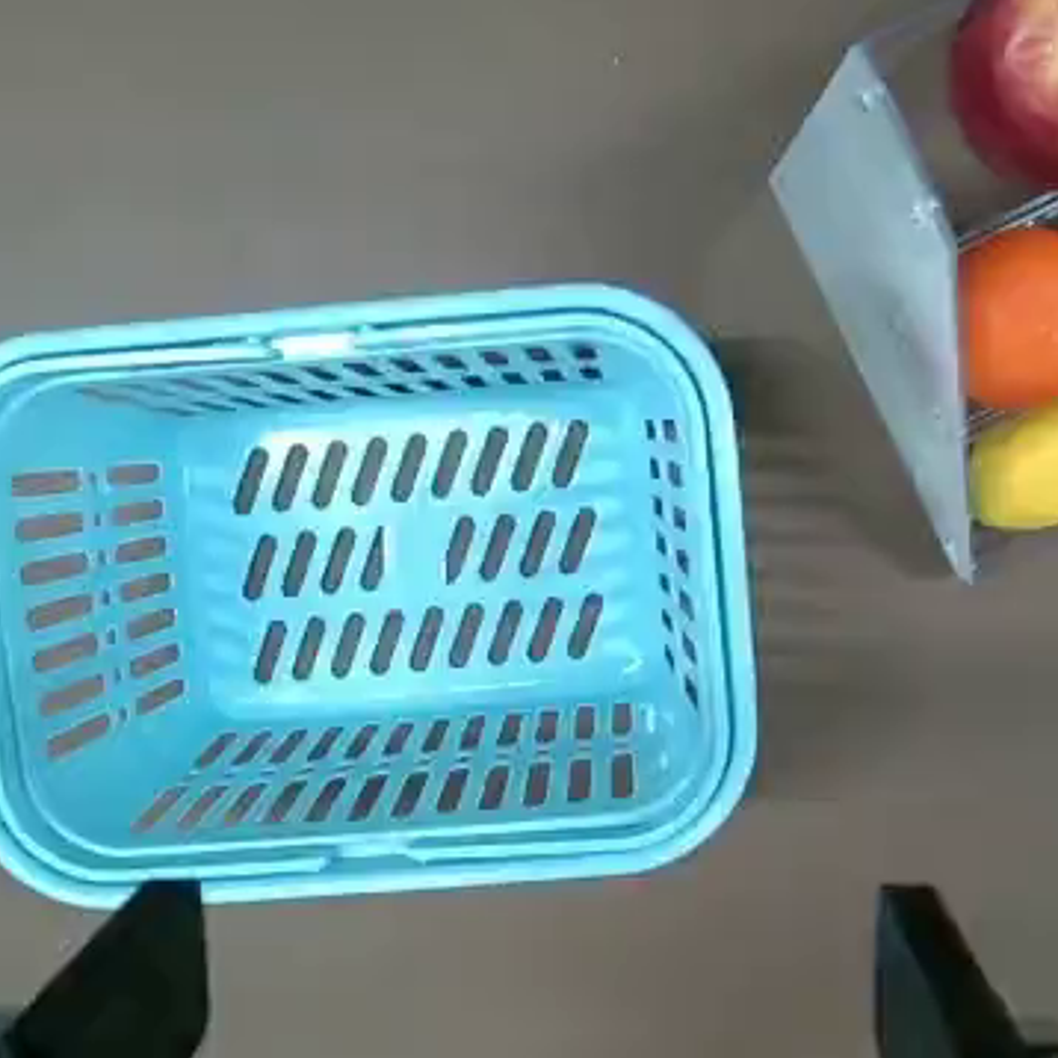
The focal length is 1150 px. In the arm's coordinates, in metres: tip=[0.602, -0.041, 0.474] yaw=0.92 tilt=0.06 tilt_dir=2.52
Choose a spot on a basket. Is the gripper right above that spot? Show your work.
Basket: pixel (344, 335)
Going straight down, the gripper lands at: (609, 568)
Offset right in the image ≈ -0.099 m
Offset up in the image ≈ 0.109 m
Image right, in the arm's axes = (cos(yaw), sin(yaw)) = (cos(0.92), sin(0.92)) = (0.606, 0.796)
Image up, in the arm's axes = (-sin(yaw), cos(yaw)) = (-0.796, 0.606)
Move = offset right × image right + offset up × image up = -0.099 × (0.606, 0.796) + 0.109 × (-0.796, 0.606) = (-0.147, -0.013) m
Target = tip + move = (0.602, -0.041) + (-0.147, -0.013) = (0.455, -0.054) m
Distance to move = √((-0.147)² + (-0.013)²) = 0.148 m
Lined up (within 0.02 m)? 0.148 ≥ 0.02, so no
